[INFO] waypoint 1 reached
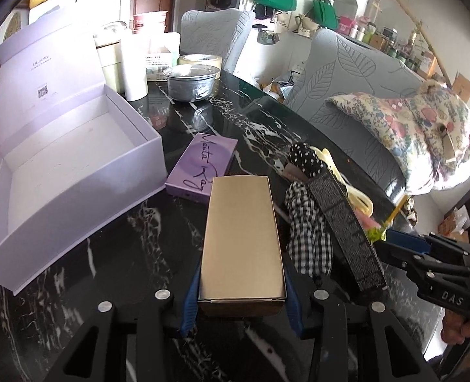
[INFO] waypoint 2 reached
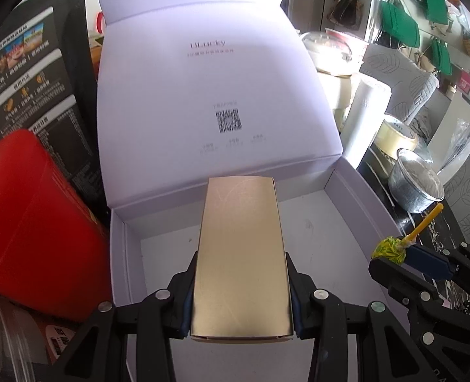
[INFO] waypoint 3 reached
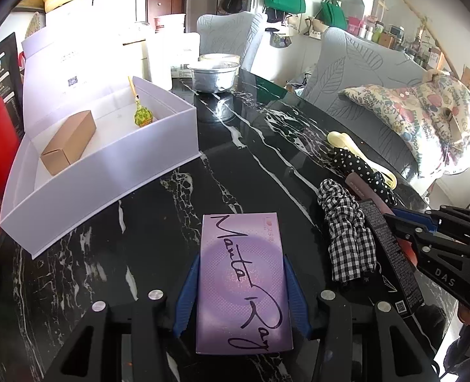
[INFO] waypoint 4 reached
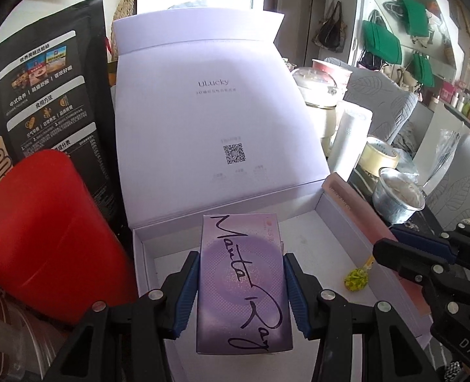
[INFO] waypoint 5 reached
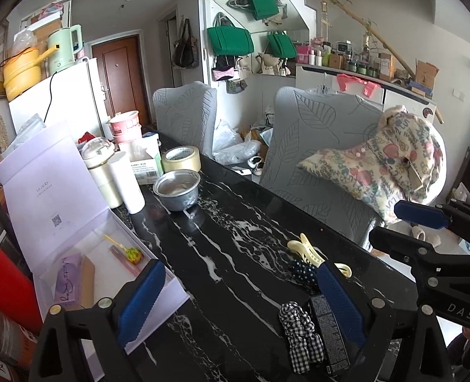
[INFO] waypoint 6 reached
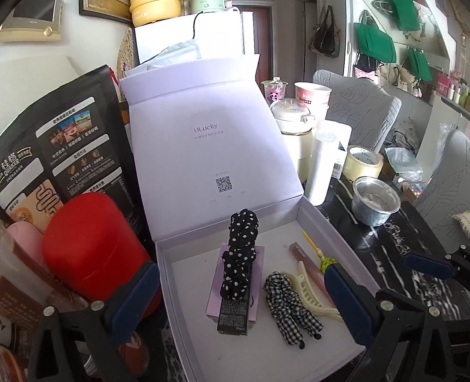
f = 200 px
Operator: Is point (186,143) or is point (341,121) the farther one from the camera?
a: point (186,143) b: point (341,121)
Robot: b
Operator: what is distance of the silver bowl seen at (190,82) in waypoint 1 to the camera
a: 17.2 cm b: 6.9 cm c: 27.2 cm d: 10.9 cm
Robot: c
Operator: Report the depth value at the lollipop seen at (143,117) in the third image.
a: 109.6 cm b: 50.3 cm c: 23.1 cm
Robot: c
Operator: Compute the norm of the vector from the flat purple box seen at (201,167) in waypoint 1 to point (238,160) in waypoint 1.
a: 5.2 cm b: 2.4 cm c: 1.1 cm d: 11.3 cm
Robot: a
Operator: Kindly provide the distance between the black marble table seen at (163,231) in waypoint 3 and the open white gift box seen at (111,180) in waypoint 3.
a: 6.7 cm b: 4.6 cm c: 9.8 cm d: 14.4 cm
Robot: a
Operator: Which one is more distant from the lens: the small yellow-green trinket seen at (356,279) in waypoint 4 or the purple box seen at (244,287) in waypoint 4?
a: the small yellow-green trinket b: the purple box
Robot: a
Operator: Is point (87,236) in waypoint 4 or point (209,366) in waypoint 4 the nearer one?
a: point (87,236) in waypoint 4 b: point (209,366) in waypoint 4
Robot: a
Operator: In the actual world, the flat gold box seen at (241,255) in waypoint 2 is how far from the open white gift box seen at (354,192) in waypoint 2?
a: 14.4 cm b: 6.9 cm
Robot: a
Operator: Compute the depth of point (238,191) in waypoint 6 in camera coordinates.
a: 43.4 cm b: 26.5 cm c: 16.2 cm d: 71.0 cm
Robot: b
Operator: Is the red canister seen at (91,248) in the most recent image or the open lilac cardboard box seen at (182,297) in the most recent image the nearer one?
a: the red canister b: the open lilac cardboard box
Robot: a
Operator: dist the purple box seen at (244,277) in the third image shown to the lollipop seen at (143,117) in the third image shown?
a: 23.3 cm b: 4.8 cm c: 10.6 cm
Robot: a
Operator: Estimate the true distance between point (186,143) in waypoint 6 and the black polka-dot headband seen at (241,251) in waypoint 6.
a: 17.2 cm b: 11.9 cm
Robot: a
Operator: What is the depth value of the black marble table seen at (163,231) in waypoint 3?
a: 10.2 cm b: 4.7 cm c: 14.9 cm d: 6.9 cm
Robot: c
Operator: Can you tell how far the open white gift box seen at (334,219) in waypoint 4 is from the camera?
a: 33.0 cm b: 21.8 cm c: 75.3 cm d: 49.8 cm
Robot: b
